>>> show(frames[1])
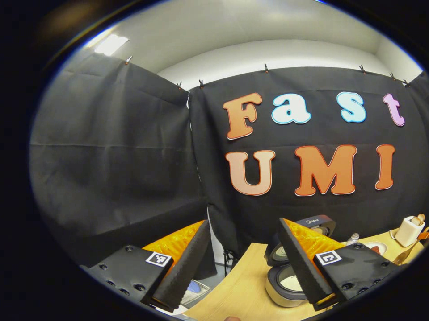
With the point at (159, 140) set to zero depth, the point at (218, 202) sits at 194 millimetres.
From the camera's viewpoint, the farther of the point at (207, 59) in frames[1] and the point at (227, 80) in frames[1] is the point at (207, 59) in frames[1].
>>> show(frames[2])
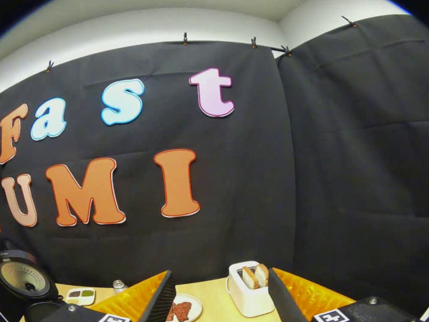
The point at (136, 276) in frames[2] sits 694 millimetres from the camera.
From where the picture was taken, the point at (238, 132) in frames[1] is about 831 millimetres away.
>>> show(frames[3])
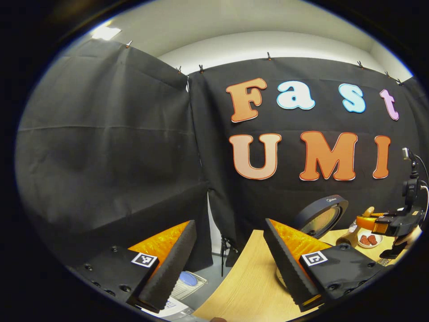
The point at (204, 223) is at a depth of 914 millimetres.
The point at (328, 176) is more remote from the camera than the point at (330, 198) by 304 millimetres.
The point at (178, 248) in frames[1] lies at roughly 90 millimetres from the camera.
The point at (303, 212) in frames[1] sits 625 millimetres from the camera.
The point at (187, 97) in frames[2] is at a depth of 773 millimetres.
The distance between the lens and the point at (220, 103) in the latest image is 852 millimetres.
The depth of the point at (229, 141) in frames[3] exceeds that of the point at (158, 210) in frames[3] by 301 millimetres.
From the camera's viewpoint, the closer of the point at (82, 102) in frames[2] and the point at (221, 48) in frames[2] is the point at (82, 102) in frames[2].
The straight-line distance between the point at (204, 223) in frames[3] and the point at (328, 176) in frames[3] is 858 millimetres.
